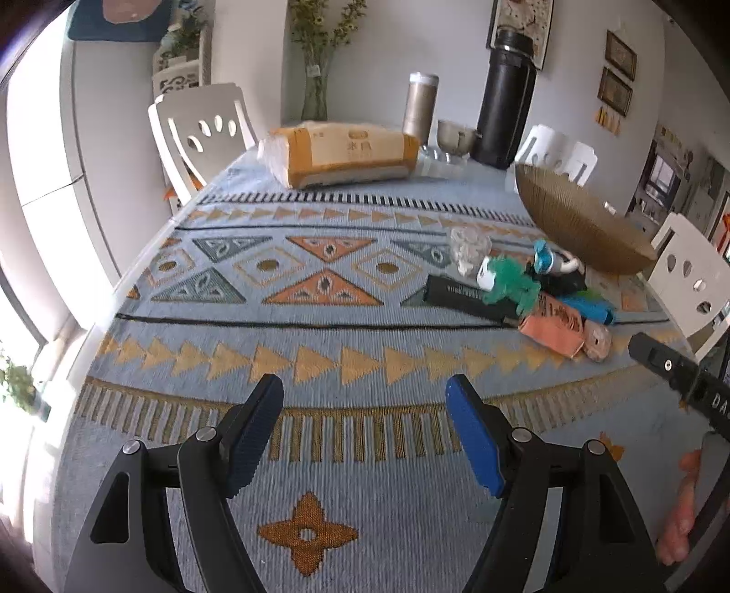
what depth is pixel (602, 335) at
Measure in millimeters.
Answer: Around 183 millimeters.
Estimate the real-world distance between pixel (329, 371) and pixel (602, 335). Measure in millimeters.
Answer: About 236 millimeters, straight-line.
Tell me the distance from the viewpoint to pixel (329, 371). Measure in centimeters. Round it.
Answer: Around 16 centimeters.
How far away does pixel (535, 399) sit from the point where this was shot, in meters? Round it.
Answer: 0.15 meters, roughly.
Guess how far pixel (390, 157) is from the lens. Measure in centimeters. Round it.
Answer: The depth is 34 centimeters.
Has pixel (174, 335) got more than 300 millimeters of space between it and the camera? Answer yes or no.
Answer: no
